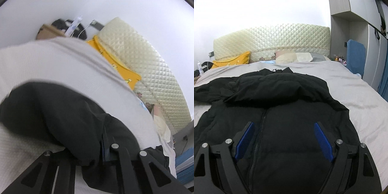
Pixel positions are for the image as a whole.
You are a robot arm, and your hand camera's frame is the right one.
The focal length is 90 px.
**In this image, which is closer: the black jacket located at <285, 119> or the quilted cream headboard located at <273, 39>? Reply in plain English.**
The black jacket.

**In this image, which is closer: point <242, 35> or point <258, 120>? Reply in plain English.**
Point <258, 120>.

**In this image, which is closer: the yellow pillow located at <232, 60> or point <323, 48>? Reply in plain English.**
The yellow pillow located at <232, 60>.

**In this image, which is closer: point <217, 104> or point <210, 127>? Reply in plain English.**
Point <210, 127>.

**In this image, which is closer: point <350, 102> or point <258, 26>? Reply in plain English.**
Point <350, 102>.

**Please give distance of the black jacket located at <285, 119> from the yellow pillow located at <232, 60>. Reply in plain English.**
Just about 112.8 cm.

